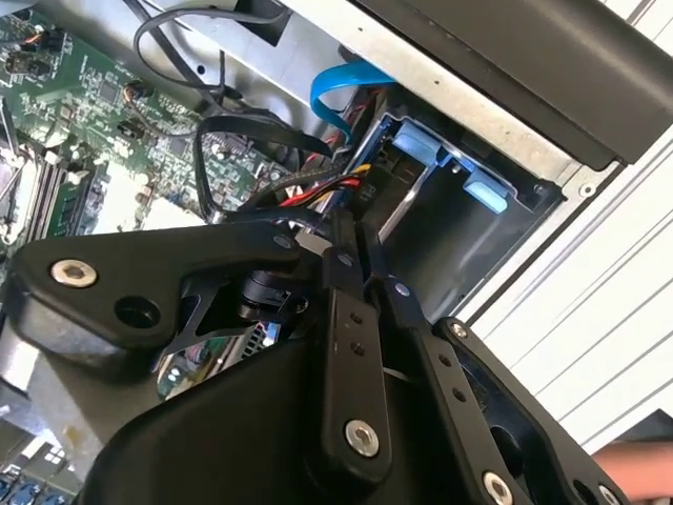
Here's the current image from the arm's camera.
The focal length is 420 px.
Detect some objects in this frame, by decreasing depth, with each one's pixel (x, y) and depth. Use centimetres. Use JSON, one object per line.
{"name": "green circuit board", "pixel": [67, 200], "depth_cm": 31.7}
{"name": "green circuit board", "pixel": [79, 104], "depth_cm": 30.3}

